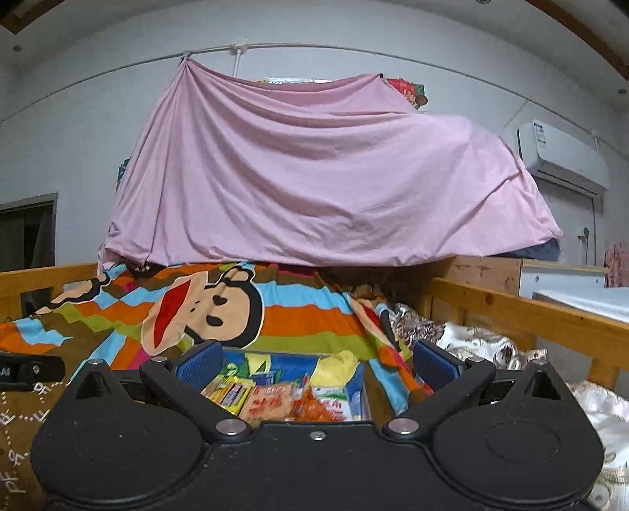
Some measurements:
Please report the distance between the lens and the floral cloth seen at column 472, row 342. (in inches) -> 18.6 inches
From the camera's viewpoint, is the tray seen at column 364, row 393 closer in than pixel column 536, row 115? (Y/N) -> Y
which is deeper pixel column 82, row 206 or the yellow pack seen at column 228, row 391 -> pixel column 82, row 206
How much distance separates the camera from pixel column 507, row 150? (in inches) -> 32.4 inches
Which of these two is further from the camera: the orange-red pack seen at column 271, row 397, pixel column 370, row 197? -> pixel column 370, row 197
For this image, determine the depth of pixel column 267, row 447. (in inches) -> 2.0 inches
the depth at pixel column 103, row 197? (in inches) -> 44.4 inches
